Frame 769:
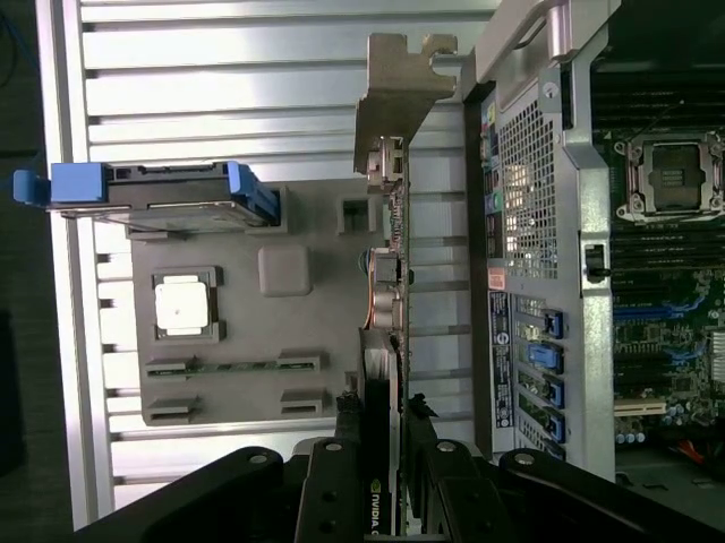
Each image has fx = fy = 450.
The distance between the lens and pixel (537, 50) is 10 inches.
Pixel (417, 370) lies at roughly 16 inches from the camera.
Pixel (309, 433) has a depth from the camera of 16 inches.
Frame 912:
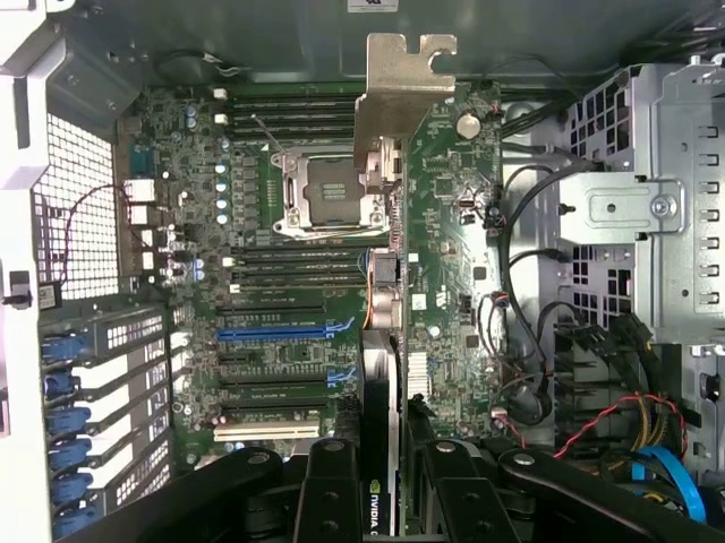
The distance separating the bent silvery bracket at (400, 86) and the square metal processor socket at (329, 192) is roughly 10 inches.
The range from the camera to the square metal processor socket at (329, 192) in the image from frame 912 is 15 inches.
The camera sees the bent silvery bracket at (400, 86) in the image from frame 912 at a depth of 4 inches.
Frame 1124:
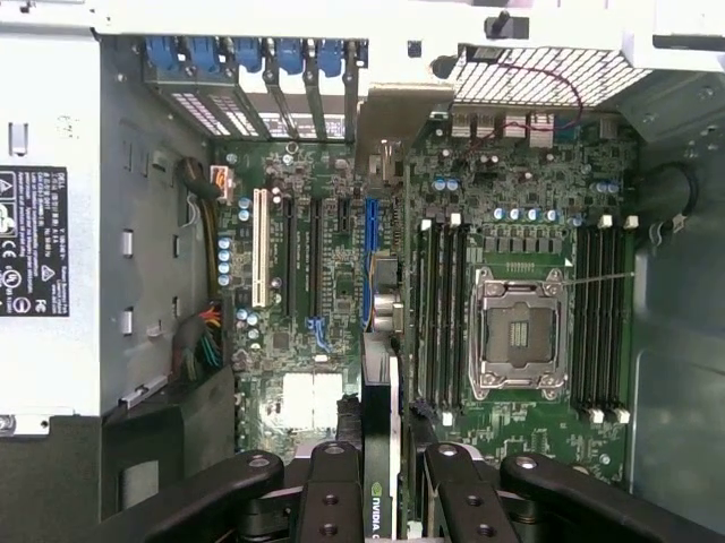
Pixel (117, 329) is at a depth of 8 inches.
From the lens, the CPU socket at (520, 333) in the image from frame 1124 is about 13 inches away.
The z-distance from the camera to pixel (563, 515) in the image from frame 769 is 3 inches.
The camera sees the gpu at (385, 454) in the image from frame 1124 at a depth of 5 inches.
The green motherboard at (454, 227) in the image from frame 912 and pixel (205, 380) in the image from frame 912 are 10 inches apart.
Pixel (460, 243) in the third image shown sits 13 inches from the camera.
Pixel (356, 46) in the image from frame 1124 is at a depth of 9 inches.
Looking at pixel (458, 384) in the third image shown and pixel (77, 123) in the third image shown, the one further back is pixel (458, 384) in the third image shown.
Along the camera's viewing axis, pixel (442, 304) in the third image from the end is 16 inches out.
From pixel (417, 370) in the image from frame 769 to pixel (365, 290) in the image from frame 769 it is 3 inches.
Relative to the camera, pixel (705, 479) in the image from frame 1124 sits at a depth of 11 inches.
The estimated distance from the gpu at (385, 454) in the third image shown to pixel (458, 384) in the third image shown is 9 inches.
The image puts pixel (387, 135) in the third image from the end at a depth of 6 inches.
